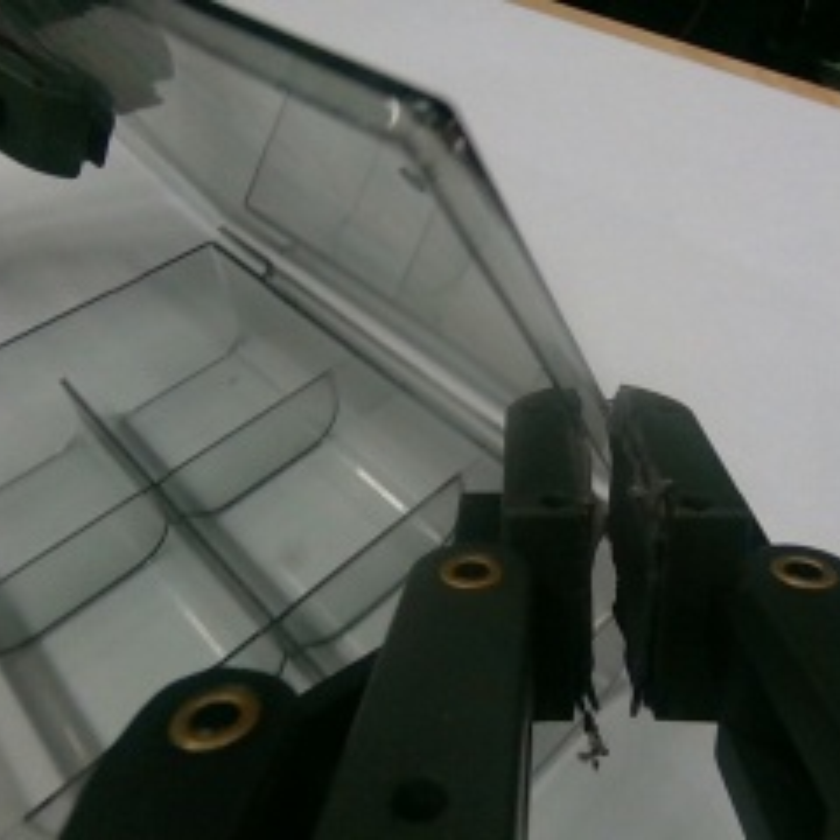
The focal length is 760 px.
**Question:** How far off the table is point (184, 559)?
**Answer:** Its height is 0.0 cm.

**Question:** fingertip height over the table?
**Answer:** The tips are 9.9 cm up.

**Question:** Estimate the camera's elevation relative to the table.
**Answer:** The camera is at 18.7 cm.

